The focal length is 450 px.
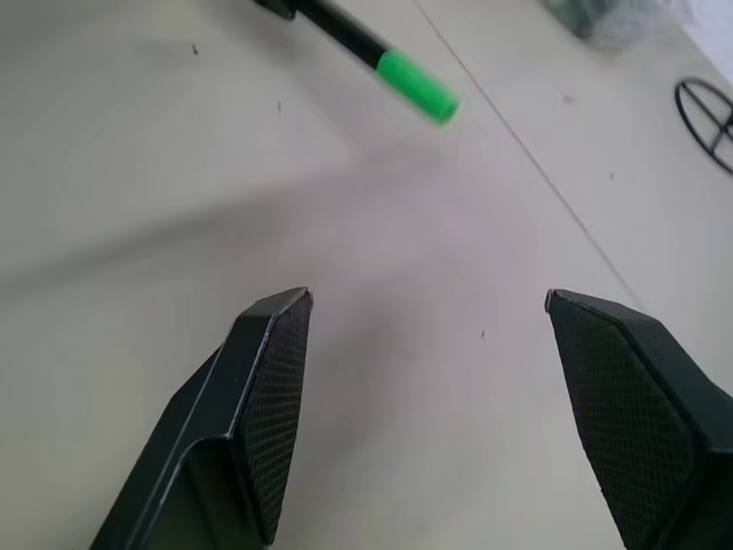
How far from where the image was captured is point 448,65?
0.34 metres

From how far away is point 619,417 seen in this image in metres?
0.07

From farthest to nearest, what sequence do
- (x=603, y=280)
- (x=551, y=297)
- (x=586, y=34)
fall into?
(x=586, y=34) → (x=603, y=280) → (x=551, y=297)

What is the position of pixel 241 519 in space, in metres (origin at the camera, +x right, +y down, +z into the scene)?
(-0.017, 0.035, 0.065)

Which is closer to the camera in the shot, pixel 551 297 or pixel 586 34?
pixel 551 297

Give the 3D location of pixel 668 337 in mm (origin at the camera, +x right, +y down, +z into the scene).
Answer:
(48, 10, 70)

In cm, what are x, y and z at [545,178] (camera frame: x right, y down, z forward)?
(13.7, -7.2, 33.4)

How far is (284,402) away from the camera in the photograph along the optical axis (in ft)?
0.25

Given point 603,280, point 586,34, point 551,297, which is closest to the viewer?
point 551,297

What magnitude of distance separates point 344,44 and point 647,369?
0.21 m

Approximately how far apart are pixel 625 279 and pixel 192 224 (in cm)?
29.5

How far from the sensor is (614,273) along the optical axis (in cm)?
32.2

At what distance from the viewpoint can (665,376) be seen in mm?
63

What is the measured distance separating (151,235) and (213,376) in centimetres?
14.0

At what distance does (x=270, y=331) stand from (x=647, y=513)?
62 mm

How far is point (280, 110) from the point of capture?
9.67 inches

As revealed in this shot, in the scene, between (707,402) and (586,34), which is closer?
(707,402)

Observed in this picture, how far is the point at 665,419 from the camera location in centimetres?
6.0

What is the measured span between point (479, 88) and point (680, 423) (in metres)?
0.34

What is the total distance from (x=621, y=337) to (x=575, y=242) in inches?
10.63

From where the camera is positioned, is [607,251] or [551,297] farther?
[607,251]

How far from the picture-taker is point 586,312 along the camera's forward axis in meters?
0.08

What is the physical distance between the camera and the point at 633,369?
0.07 m
